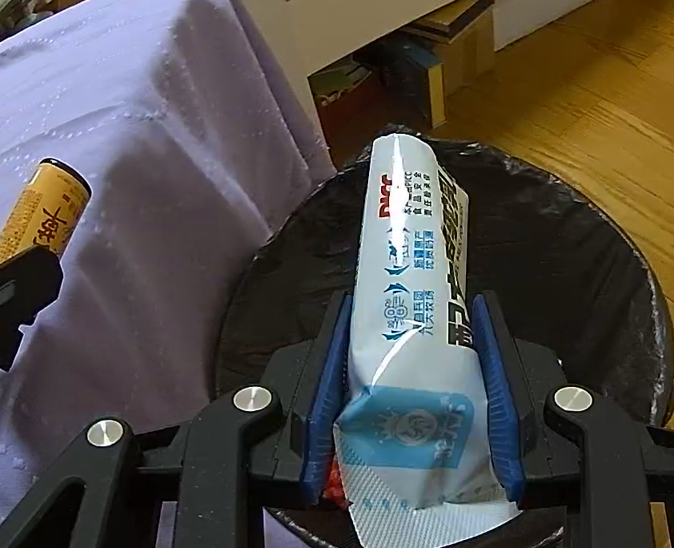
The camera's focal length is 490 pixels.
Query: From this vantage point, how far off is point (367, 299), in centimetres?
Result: about 10.5cm
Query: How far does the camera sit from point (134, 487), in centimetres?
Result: about 7.2cm
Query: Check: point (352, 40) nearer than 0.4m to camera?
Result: no
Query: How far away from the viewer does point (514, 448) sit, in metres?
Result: about 0.073m
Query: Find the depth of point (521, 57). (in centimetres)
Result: about 110.0cm
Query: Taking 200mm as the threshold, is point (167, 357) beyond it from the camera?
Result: yes
